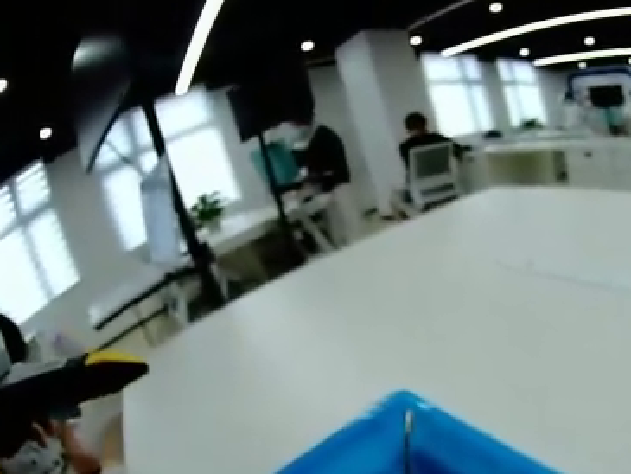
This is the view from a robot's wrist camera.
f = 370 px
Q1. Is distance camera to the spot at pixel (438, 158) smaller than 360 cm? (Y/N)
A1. Y

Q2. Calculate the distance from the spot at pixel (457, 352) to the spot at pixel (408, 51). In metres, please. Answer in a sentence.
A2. The direct distance between the spot at pixel (457, 352) and the spot at pixel (408, 51) works out to 4.175 m.

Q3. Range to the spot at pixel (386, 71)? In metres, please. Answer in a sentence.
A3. The distance from the camera to the spot at pixel (386, 71) is 3.643 m.

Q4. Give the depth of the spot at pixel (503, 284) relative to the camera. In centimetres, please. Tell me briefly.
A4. The spot at pixel (503, 284) sits 43.7 cm from the camera.

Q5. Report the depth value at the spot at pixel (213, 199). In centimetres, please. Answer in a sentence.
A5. From where the picture was taken, the spot at pixel (213, 199) is about 310.7 cm away.

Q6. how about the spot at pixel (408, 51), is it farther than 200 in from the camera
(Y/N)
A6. N

